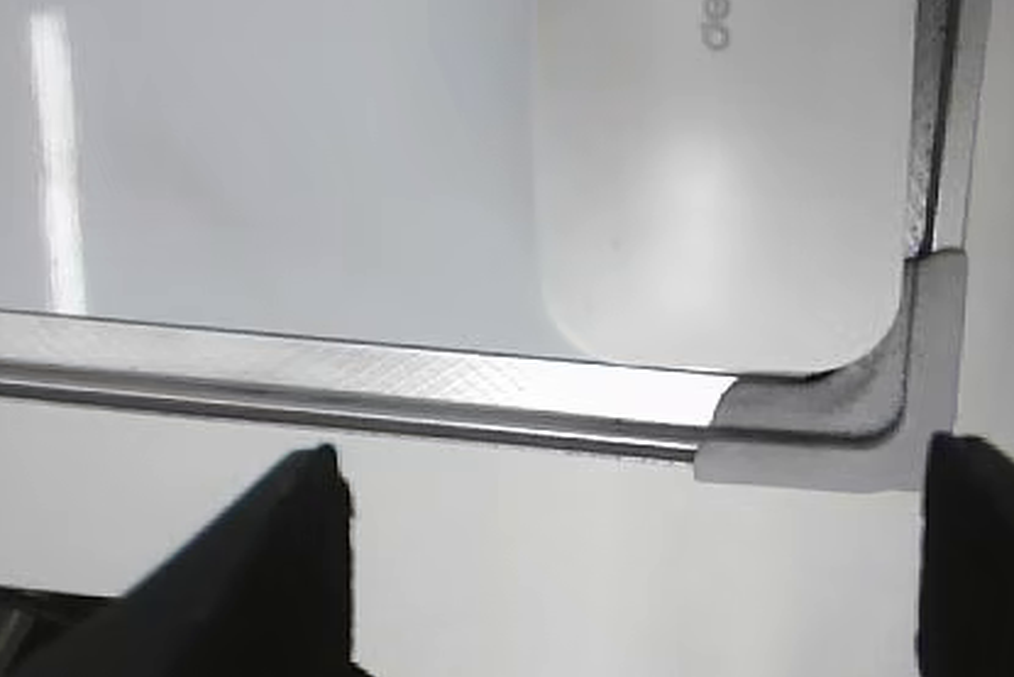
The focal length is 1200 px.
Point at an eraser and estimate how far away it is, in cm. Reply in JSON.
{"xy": [722, 96], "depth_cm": 19.1}
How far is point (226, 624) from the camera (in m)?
0.09
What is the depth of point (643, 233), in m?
0.20
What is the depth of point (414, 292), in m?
0.24
